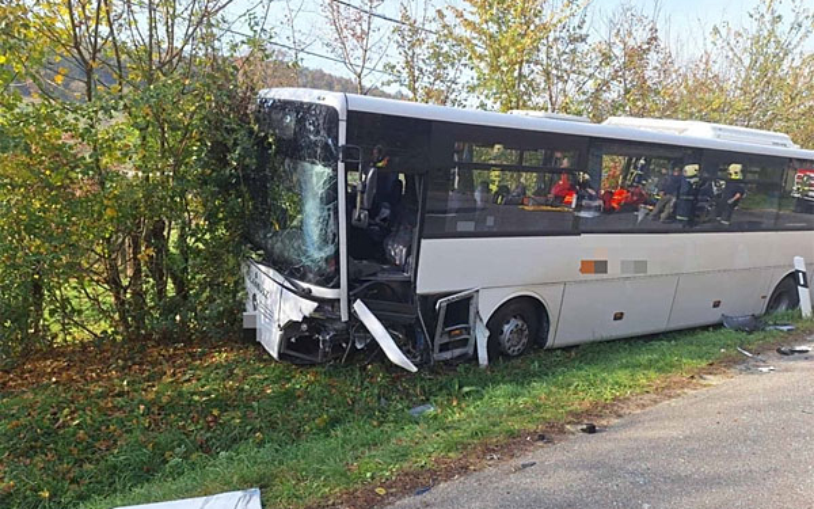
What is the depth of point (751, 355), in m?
6.727
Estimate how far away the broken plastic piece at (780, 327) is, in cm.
816.4
